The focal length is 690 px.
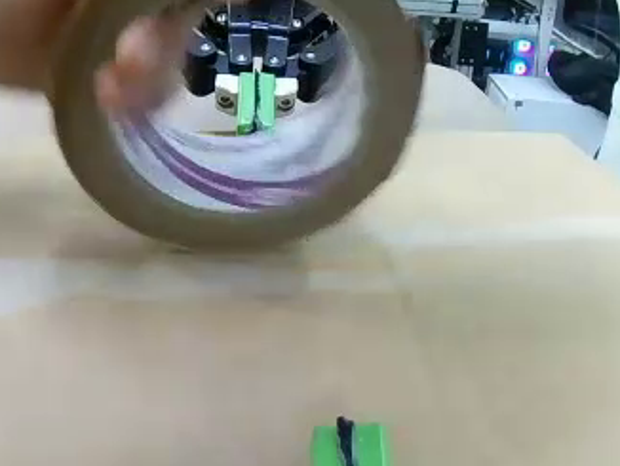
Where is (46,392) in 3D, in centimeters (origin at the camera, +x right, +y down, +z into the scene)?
(-7.4, 4.4, 18.0)

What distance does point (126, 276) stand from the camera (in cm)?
23.0

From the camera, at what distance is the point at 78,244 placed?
0.244 m

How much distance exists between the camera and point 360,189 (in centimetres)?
22.5

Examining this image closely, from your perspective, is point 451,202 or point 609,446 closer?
point 609,446

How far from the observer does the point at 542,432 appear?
7.14 inches

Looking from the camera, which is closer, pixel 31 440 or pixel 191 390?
pixel 31 440

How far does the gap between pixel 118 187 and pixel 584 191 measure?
216 millimetres

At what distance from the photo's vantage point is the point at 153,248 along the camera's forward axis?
24.5 cm

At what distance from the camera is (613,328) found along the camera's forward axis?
22.4 cm

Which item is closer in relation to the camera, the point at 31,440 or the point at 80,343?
the point at 31,440

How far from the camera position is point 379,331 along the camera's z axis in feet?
0.703

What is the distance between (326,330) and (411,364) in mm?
29

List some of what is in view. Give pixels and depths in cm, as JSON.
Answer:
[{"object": "roll", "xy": [236, 227], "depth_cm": 23.0}]

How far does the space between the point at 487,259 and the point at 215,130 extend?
15.8 cm

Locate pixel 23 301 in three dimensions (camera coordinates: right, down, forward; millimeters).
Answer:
(-95, 22, 214)

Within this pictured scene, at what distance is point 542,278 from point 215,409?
13.3 cm

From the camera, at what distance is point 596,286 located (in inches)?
9.60
